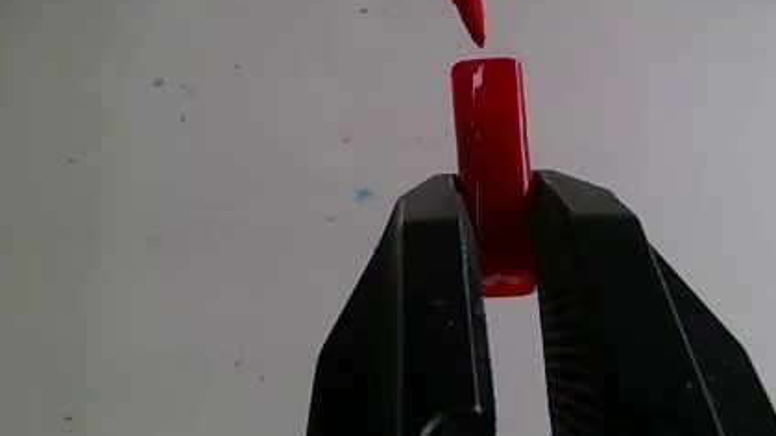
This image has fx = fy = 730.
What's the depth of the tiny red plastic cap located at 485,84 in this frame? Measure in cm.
Roughly 10.4 cm.
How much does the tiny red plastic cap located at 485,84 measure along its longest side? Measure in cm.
Roughly 3.3 cm.
